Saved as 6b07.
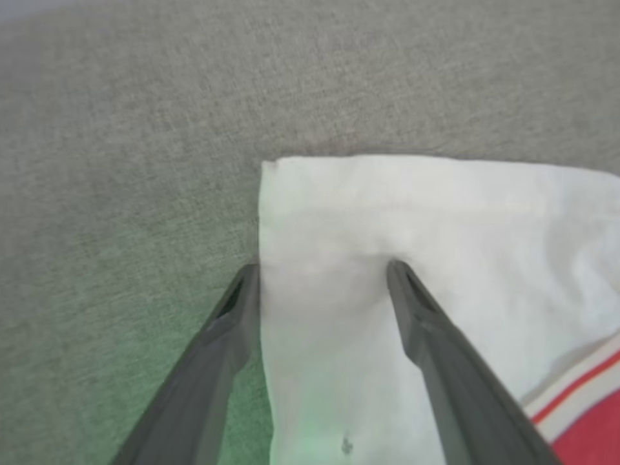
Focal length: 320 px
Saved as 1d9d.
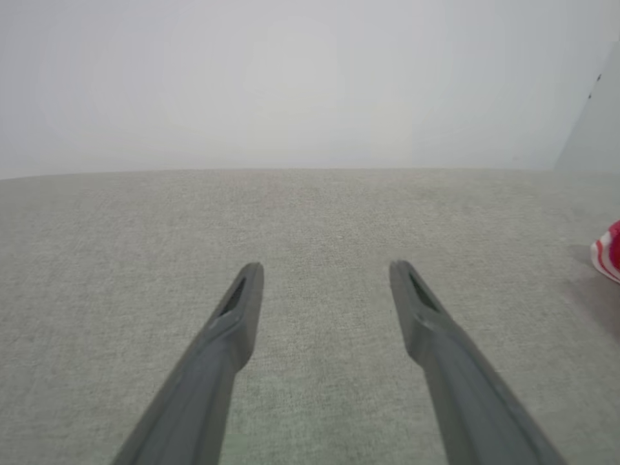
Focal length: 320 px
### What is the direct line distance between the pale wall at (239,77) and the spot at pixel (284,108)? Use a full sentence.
In the real scene, the pale wall at (239,77) and the spot at pixel (284,108) are separated by 8.2 centimetres, point to point.

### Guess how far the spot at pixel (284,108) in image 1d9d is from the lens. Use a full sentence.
The spot at pixel (284,108) in image 1d9d is at a depth of 51.8 centimetres.

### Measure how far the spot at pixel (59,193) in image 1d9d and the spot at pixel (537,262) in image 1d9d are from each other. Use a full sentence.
The actual distance between the spot at pixel (59,193) in image 1d9d and the spot at pixel (537,262) in image 1d9d is close to 44.8 centimetres.

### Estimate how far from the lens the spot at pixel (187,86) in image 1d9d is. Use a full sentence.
The camera is separated from the spot at pixel (187,86) in image 1d9d by 47.7 centimetres.

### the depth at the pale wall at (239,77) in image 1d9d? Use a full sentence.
The estimated depth of the pale wall at (239,77) in image 1d9d from the camera is 48.0 centimetres.

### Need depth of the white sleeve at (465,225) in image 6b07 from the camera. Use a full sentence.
The white sleeve at (465,225) in image 6b07 is at a depth of 12.4 centimetres.

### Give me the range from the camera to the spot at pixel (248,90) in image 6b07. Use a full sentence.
Seen from the camera, the spot at pixel (248,90) in image 6b07 lies at a depth of 13.1 centimetres.

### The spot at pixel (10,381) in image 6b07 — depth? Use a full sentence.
From where the picture was taken, the spot at pixel (10,381) in image 6b07 is about 12.3 centimetres away.

